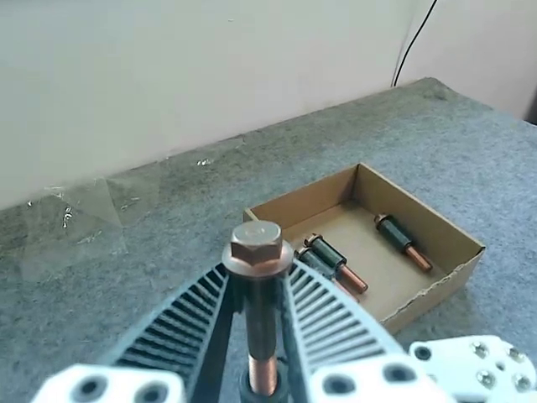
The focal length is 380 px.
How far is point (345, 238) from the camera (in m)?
0.40
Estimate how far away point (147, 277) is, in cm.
35.7
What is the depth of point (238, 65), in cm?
49.9
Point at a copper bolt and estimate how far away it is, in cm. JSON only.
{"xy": [413, 253], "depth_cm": 36.4}
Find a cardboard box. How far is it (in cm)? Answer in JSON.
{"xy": [338, 206], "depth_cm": 43.3}
